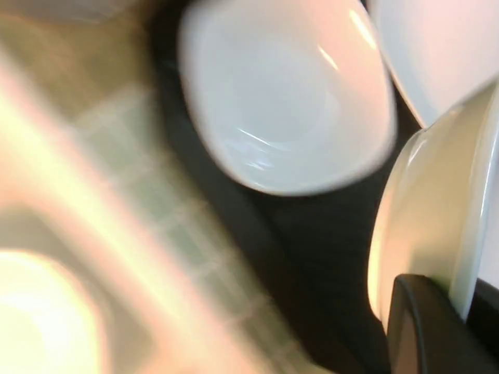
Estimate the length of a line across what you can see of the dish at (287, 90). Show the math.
True size ≈ 14.2 cm
Opposite edges: (185, 97), (393, 97)
Size in pixels = 393 - 185 = 208 px
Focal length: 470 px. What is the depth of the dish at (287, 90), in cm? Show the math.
Depth = focal length * true size / size in pixels = 470 * 14.2 / 208 = 32.1 cm
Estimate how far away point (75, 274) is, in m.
0.299
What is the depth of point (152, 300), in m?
0.314
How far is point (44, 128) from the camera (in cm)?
29.8
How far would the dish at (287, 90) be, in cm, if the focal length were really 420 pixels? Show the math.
Depth = focal length * true size / size in pixels = 420 * 14.2 / 208 = 28.7 cm
